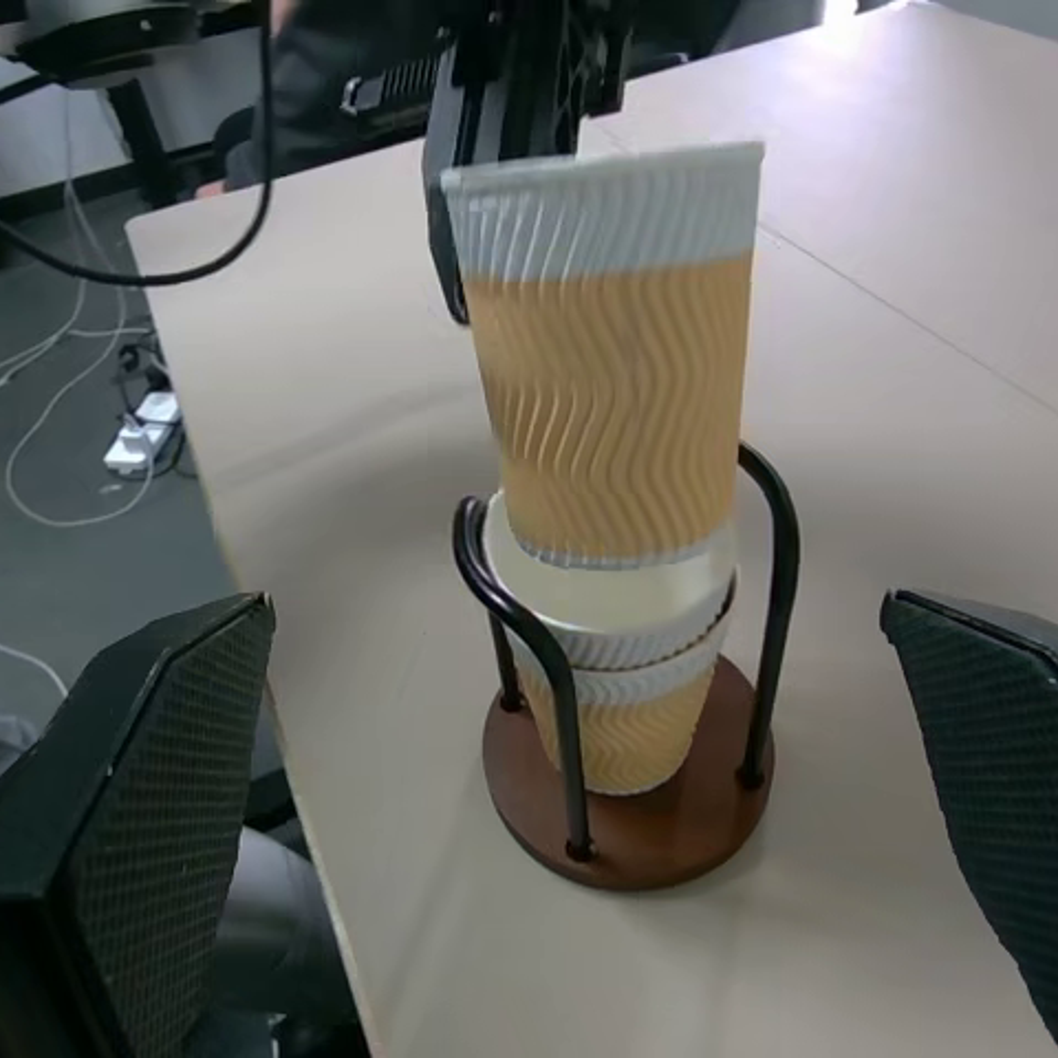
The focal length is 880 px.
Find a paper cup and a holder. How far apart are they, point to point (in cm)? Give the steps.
Paper cup: pixel (609, 265), depth ≈ 16.1 cm
Holder: pixel (666, 836), depth ≈ 29.0 cm
Offset in the image plane ≈ 15.6 cm
Depth offset = 29.0 - 16.1 = 12.9 cm
Straight-line distance = sqrt(offset in the image plane^2 + depth offset^2) = sqrt(15.6^2 + 12.9^2) = 20.2 cm
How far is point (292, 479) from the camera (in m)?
0.459
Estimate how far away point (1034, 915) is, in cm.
7.5
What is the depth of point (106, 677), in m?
0.075
